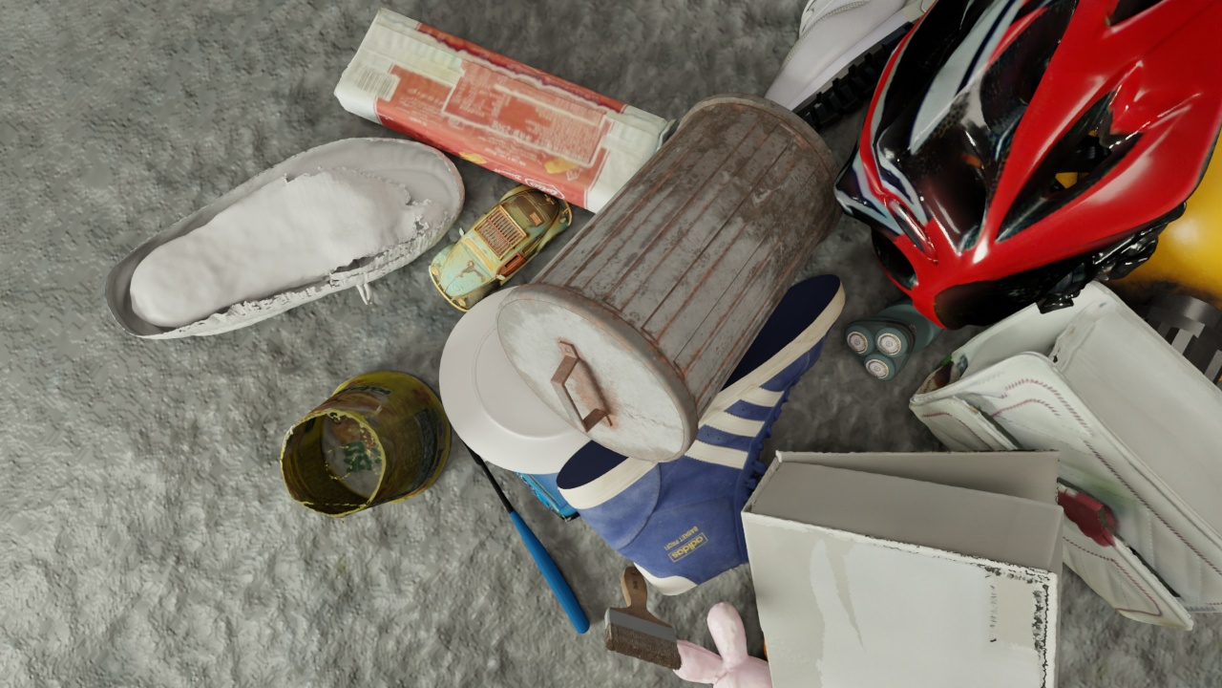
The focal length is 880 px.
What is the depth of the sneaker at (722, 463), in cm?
58.4
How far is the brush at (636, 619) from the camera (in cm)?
56.4
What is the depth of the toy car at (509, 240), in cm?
61.4
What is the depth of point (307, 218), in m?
0.576
